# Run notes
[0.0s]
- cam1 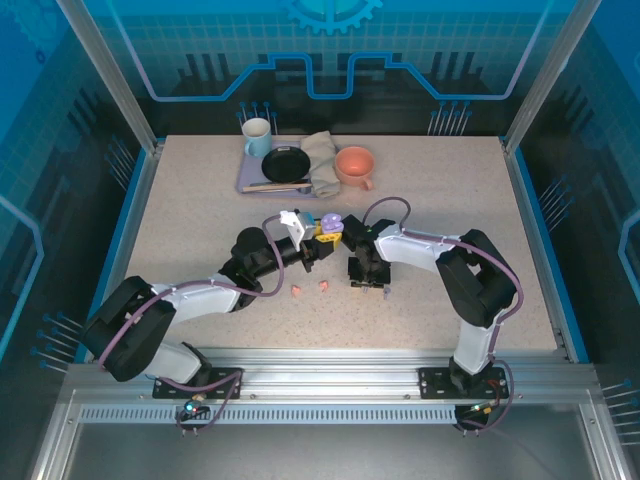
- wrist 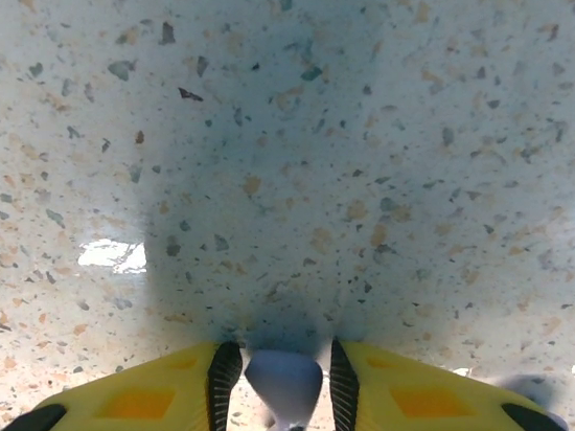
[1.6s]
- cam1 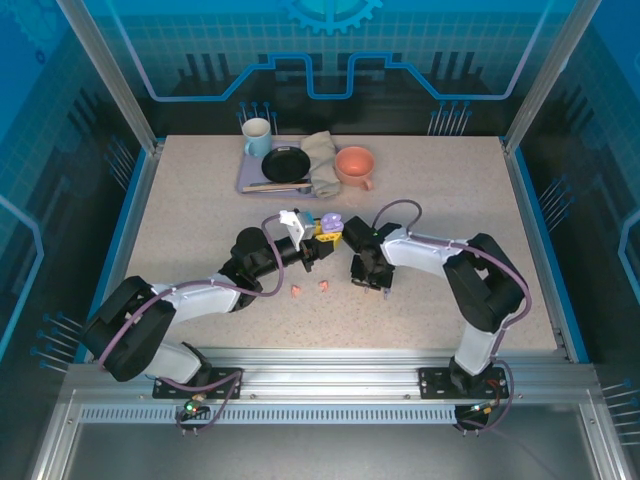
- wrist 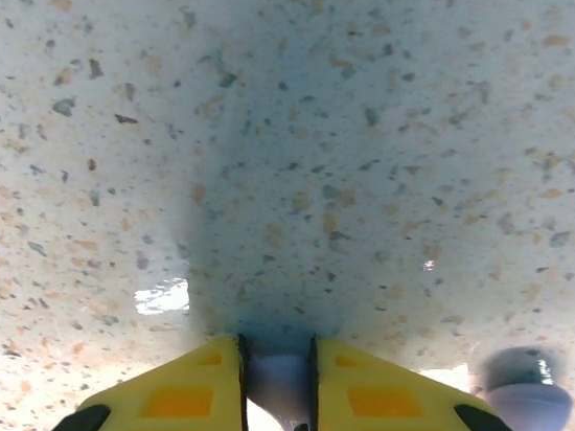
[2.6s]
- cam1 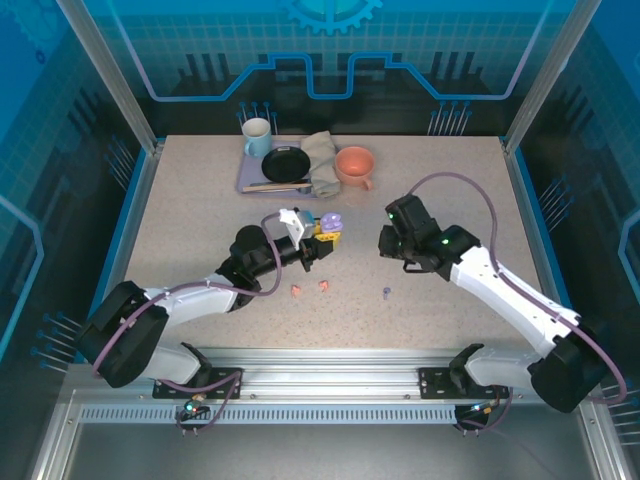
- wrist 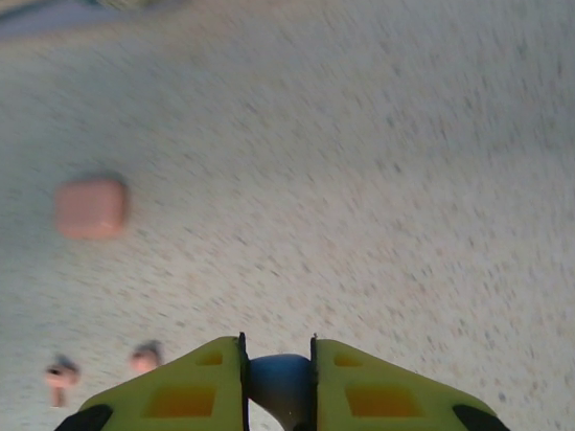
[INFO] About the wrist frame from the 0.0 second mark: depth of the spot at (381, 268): 0.083 meters
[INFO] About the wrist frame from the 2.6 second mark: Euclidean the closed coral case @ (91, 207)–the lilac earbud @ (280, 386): 0.260 meters
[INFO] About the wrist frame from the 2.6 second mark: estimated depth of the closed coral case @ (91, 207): 0.297 meters
